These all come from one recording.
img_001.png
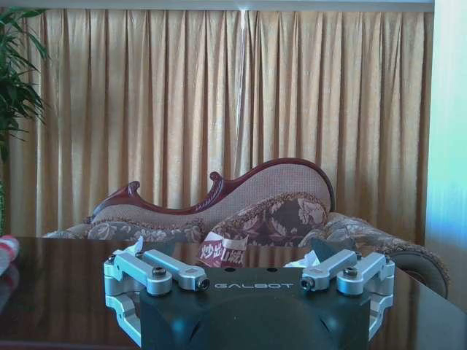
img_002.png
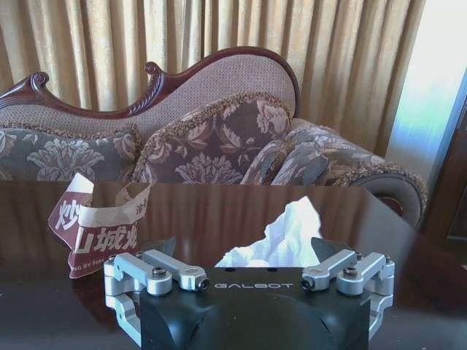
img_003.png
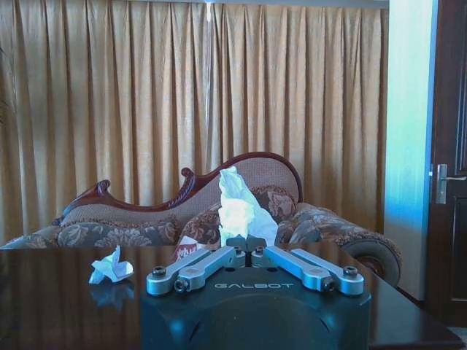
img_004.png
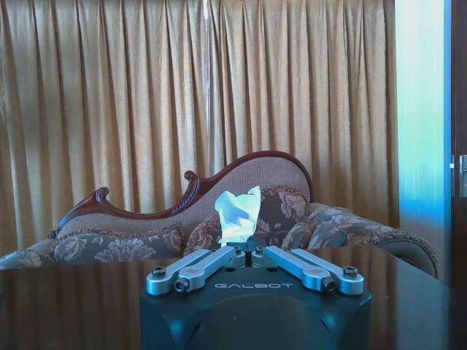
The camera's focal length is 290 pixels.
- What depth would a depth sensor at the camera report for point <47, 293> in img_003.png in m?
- Somewhere near 0.54 m.
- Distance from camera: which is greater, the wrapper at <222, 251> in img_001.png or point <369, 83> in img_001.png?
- Point <369, 83> in img_001.png is further.
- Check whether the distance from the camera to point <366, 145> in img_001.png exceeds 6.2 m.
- No.
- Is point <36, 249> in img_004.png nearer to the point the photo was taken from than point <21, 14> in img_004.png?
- Yes.
